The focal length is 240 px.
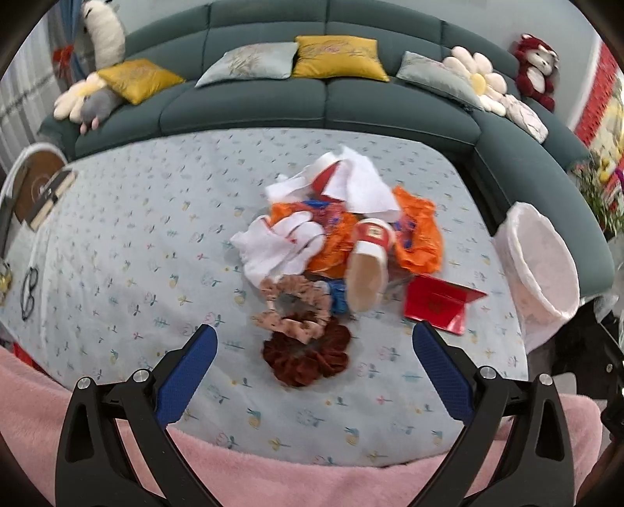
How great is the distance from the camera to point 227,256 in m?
0.29

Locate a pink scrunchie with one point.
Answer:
[294,310]

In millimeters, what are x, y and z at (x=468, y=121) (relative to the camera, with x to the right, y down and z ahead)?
(691, -589, 780)

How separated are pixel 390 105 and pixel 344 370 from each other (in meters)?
0.92

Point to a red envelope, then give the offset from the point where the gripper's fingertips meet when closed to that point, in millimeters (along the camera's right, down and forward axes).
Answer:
(440, 308), offset (158, 33, 132)

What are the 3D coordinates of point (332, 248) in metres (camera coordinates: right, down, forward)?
(0.022, -0.006, 0.266)

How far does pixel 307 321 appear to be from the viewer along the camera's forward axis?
0.722 ft

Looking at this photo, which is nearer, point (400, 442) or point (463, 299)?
point (400, 442)

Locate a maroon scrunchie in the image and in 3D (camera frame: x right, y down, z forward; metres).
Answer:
(306, 357), at (-0.006, 0.097, 0.211)

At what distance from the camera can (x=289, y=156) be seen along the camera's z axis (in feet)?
1.39

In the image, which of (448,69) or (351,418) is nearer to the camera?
(351,418)

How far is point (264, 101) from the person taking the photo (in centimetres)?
76.1

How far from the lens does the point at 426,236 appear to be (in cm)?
29.2

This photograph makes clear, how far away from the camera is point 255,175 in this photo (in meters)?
0.39

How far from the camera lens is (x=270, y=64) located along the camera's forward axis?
77.3 cm

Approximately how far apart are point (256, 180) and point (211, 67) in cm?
90.7

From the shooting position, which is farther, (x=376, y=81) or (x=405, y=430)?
(x=376, y=81)

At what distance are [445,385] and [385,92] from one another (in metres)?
1.03

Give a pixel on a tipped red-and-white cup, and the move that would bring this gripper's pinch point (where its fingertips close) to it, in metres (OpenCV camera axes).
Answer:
[368,269], offset (0.049, -0.021, 0.075)

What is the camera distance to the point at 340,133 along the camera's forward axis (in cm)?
48.4

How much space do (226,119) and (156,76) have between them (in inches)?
26.44
